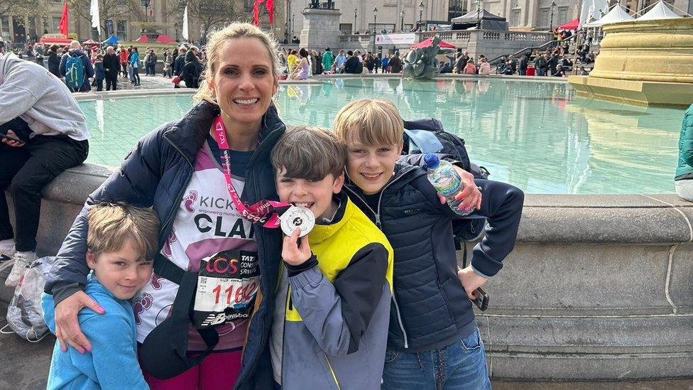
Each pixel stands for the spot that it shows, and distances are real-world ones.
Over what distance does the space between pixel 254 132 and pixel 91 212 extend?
673 mm

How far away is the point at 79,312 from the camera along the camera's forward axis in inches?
80.2

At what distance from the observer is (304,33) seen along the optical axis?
41.2 meters

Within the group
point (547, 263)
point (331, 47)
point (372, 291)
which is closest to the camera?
point (372, 291)

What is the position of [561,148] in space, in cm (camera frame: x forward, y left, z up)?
(724, -269, 58)

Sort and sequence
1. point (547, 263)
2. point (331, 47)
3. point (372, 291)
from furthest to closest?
1. point (331, 47)
2. point (547, 263)
3. point (372, 291)

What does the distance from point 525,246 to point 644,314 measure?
2.63ft

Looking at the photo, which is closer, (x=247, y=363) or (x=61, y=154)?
(x=247, y=363)

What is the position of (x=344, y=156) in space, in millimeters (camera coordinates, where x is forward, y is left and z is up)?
(2061, 6, 136)

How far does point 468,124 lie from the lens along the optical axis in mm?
9422

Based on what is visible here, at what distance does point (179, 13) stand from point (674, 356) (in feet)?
237

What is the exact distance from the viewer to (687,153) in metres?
3.74

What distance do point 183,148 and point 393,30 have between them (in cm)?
7471

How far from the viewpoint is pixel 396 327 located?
217cm

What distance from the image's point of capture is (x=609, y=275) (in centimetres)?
321

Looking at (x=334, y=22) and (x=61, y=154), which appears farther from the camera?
(x=334, y=22)

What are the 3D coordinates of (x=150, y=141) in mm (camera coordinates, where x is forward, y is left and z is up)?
(2191, 740, 204)

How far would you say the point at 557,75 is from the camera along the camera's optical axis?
1208 inches

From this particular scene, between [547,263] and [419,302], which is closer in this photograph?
[419,302]

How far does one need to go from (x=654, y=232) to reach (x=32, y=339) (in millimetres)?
3580

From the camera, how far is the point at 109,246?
2.11 m

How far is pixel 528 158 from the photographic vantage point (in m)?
6.61

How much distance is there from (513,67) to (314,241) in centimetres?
3501
